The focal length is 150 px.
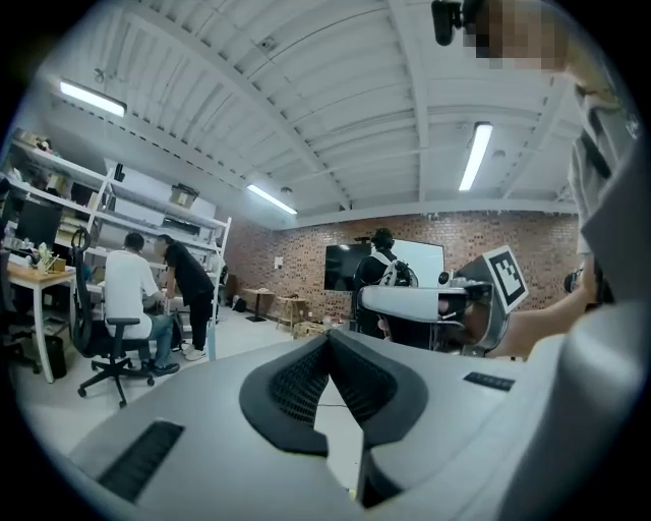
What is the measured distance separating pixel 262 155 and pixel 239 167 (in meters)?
0.607

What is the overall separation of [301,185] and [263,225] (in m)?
1.607

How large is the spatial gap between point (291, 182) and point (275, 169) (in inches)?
14.48

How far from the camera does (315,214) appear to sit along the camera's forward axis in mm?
3634

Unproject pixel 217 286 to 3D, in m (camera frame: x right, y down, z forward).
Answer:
(-1.763, 0.469, 2.119)

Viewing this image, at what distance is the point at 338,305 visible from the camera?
295.5 cm

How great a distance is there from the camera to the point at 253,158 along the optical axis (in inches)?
81.22

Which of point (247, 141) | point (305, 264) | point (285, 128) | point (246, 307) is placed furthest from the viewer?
point (246, 307)

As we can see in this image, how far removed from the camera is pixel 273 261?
400.2 centimetres

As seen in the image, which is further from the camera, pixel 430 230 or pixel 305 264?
pixel 305 264

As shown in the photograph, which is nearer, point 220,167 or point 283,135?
point 283,135

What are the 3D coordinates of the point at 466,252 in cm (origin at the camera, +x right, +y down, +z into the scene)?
(235.8, -7.2, 208.5)

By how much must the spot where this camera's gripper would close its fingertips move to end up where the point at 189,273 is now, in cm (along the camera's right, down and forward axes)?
(-139.9, 10.9, 112.6)

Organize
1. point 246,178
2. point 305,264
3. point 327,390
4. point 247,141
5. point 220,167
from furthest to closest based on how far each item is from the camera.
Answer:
point 305,264 → point 246,178 → point 220,167 → point 247,141 → point 327,390

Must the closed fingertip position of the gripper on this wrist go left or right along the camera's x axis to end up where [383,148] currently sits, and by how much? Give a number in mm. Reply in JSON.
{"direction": "right", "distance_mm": 763}

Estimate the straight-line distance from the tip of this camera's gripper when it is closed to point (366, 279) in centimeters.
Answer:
123.1

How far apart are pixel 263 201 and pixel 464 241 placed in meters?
4.190

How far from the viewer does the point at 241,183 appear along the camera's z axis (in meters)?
2.600

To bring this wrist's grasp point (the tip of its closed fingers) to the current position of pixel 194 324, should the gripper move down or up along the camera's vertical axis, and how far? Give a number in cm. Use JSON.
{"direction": "down", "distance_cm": 68.7}

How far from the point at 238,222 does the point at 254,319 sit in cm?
372.5

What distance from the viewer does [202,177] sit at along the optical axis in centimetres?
222.3

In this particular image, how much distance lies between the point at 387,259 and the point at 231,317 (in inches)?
145.98

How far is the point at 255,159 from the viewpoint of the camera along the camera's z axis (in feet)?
6.851

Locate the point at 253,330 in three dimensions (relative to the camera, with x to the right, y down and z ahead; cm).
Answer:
(-145.7, 144.5, 269.0)

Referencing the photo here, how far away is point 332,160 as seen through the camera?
2.132m

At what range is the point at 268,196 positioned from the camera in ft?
8.160

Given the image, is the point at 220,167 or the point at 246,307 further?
the point at 246,307
